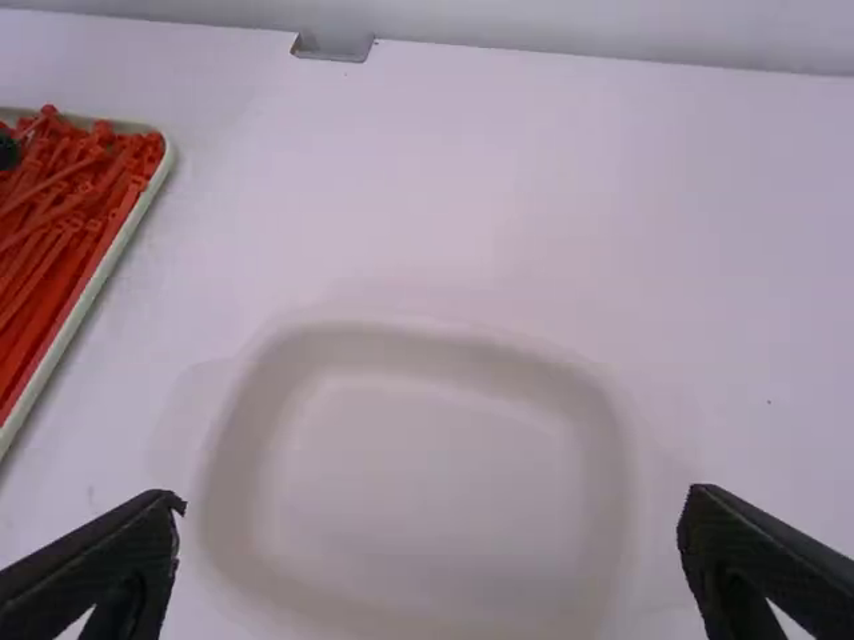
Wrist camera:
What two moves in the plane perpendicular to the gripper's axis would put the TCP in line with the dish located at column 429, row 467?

left: 1 mm, down: 104 mm

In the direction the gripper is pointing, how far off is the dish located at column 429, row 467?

134 mm

